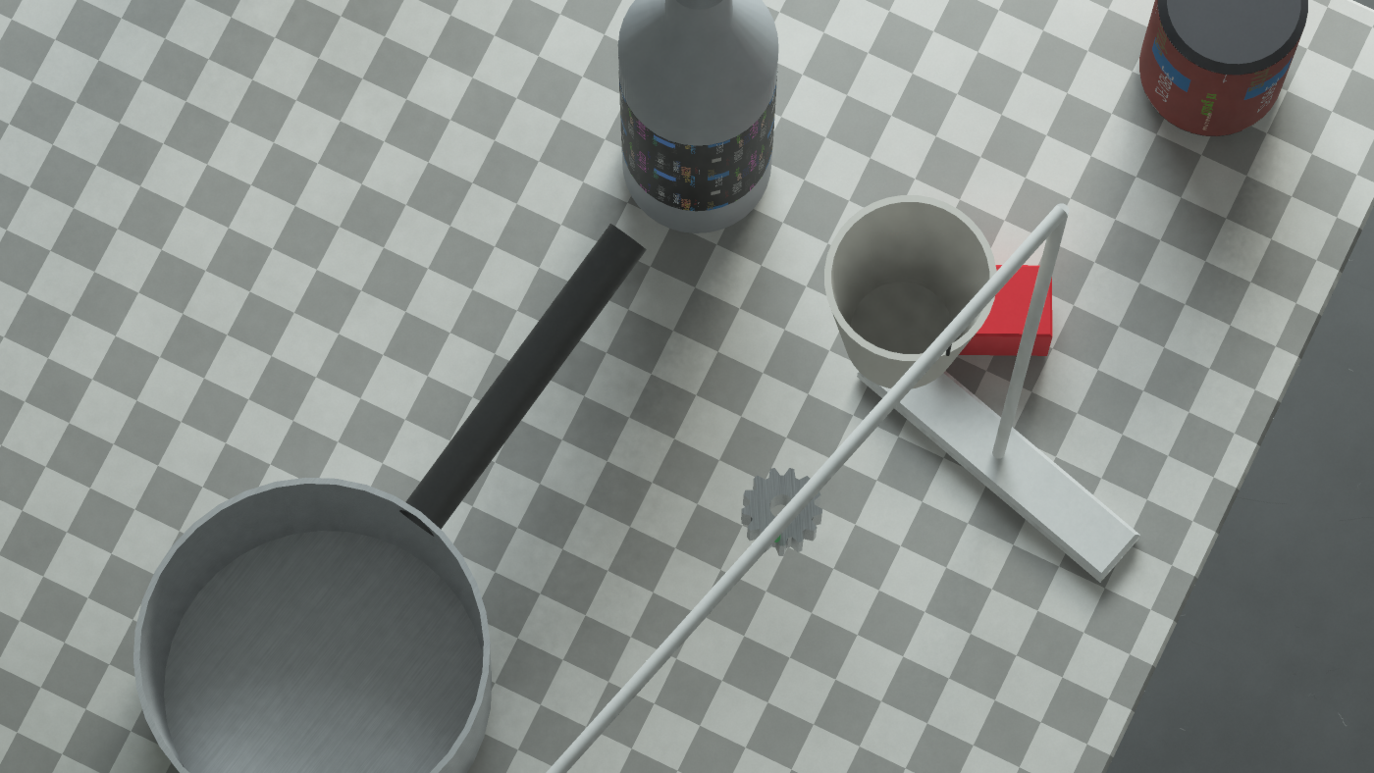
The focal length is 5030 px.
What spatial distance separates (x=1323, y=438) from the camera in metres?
3.222

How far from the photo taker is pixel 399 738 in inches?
97.49

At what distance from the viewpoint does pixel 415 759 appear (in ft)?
8.115

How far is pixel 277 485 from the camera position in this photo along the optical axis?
95.06 inches

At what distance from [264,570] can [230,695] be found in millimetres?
65

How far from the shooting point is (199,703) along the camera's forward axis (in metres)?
2.480

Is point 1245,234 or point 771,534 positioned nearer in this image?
point 771,534

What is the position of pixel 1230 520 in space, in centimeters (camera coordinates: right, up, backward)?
(34.7, -8.6, -320.9)

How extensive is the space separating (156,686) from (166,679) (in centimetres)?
3.0

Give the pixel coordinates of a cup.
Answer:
(905, 283)

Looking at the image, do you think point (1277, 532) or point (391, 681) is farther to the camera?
point (1277, 532)

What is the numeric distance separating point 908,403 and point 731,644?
0.492 ft

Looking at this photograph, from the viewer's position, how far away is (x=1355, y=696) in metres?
3.180

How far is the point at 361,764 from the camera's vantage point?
247.3cm

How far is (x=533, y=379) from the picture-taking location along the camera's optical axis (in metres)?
2.414

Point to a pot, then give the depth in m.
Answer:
[345,599], 2.494 m

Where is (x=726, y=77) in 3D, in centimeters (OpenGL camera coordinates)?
(1.9, 14.4, -234.4)

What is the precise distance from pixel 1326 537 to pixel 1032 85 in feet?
2.381

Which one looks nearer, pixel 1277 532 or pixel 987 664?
pixel 987 664
